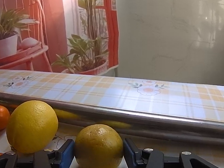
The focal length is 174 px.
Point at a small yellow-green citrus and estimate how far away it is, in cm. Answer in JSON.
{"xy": [98, 148], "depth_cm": 12.0}
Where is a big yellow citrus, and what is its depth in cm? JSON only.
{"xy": [32, 126], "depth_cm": 16.2}
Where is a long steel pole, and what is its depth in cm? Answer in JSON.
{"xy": [153, 120], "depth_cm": 17.7}
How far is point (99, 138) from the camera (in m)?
0.12
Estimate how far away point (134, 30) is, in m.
1.13
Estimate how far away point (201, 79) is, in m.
1.16
